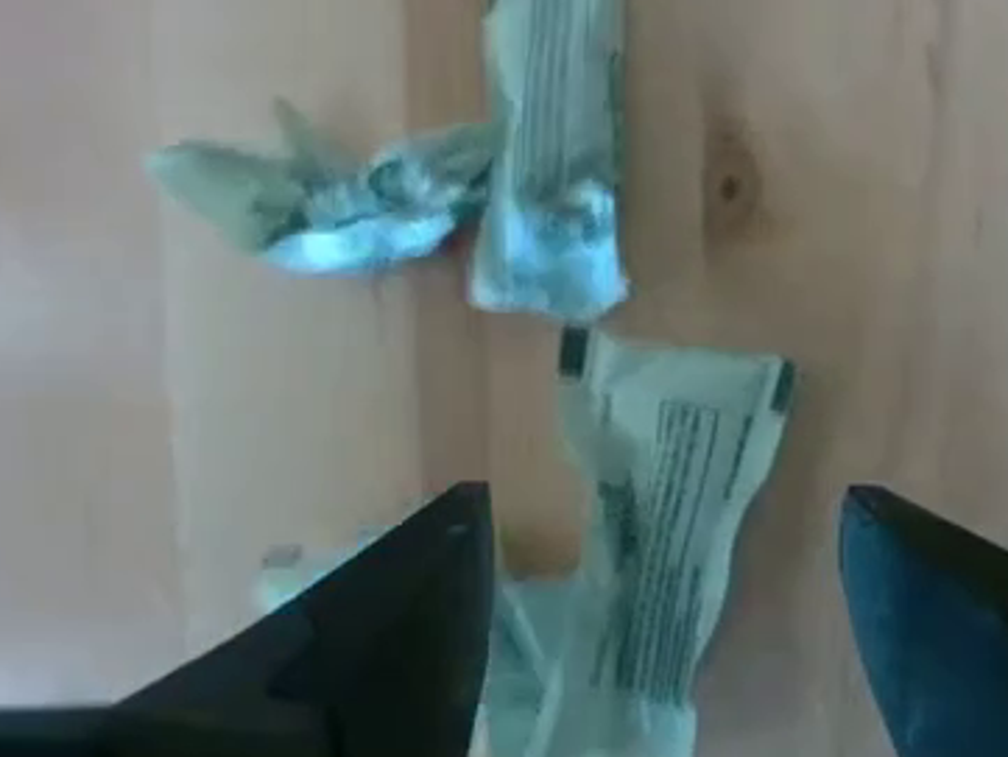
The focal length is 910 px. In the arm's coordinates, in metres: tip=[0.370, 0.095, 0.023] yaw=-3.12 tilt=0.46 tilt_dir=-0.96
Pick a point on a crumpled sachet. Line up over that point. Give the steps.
Crumpled sachet: pixel (651, 554)
Where the gripper would land: (686, 512)
Offset right in the picture ≈ -0.005 m
Offset up in the picture ≈ -0.006 m
Picture right, in the arm's axes = (cos(yaw), sin(yaw)) = (cos(-3.12), sin(-3.12)) = (-1.000, -0.022)
Picture up, in the arm's axes = (-sin(yaw), cos(yaw)) = (0.022, -1.000)
Move = offset right × picture right + offset up × picture up = -0.005 × (-1.000, -0.022) + (-0.006) × (0.022, -1.000) = (0.005, 0.006) m
Goal = tip + move = (0.370, 0.095) + (0.005, 0.006) = (0.375, 0.101) m
Length of the move = √(0.005² + 0.006²) = 0.008 m
Lined up already (within 0.02 m)? 0.008 < 0.02, so yes
